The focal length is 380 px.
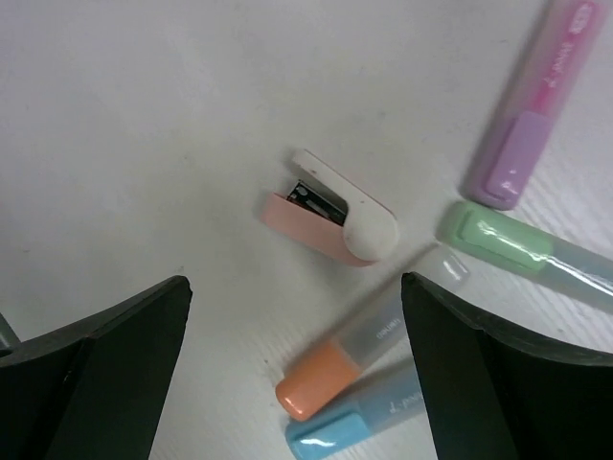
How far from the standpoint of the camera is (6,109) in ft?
0.74

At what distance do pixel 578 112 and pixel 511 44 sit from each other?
47 millimetres

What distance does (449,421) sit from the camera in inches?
3.93

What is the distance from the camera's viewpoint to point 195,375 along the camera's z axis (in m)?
0.22

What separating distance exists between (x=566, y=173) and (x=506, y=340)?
0.479 ft

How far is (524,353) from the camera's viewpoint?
70 millimetres

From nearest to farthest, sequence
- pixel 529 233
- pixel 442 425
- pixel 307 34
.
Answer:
pixel 442 425 < pixel 529 233 < pixel 307 34

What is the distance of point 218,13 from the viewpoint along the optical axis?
0.20 metres

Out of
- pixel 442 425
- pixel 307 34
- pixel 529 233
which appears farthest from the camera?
pixel 307 34

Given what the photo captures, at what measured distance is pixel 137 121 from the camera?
215 millimetres

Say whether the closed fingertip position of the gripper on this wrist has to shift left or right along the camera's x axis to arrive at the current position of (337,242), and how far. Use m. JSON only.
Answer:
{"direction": "right", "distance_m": 0.019}

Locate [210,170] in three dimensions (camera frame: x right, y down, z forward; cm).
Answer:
(-5.5, -3.5, 21.0)

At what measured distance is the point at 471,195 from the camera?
0.19m

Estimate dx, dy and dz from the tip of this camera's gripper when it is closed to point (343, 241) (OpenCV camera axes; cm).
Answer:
(2.2, -1.5, 3.1)

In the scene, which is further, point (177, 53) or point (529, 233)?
point (177, 53)

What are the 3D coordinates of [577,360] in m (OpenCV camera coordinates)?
(0.045, 0.021, 0.063)

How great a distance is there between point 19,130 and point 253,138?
146mm

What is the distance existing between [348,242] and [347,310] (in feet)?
0.15

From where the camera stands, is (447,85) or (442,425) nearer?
(442,425)

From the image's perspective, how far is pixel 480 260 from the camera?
0.19 m

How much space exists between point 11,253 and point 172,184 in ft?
0.38

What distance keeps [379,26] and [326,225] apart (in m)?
0.11

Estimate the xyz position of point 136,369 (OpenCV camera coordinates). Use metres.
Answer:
(-0.047, 0.038, 0.103)

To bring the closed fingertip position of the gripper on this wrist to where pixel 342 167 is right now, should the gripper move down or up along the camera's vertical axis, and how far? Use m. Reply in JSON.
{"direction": "up", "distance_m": 0.054}

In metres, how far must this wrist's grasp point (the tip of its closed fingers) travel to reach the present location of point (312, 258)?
0.06

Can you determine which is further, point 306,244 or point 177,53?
point 177,53

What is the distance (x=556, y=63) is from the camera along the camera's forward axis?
172 millimetres
